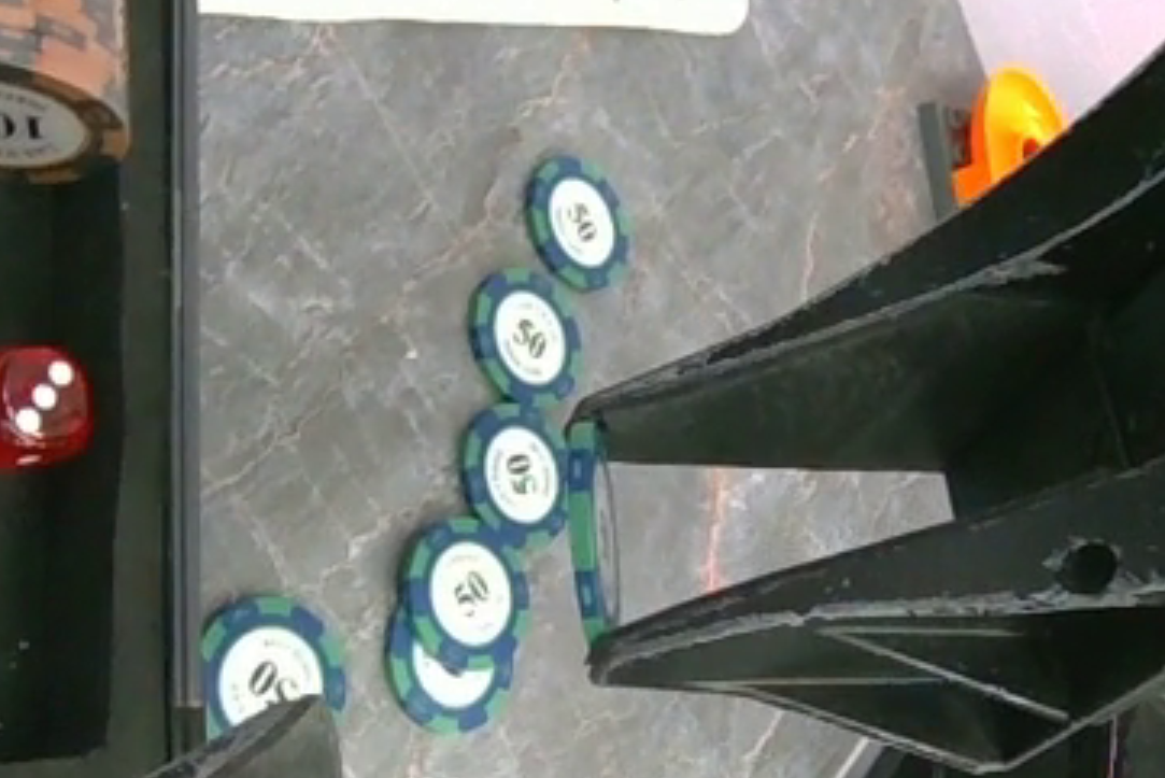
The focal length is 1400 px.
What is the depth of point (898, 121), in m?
0.583
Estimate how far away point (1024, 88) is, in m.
0.621
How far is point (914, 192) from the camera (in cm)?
58.5
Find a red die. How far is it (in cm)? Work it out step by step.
Position in the image: (8, 392)
Edge pixels: (5, 346), (23, 467)
Size in pixels = sqrt((23 - 5)^2 + (467 - 346)^2) = 122 px
Physical size ≈ 2.0 cm
Distance from the camera = focal length * physical size / size in pixels = 1400 * 2.0 / 122 = 23.0 cm
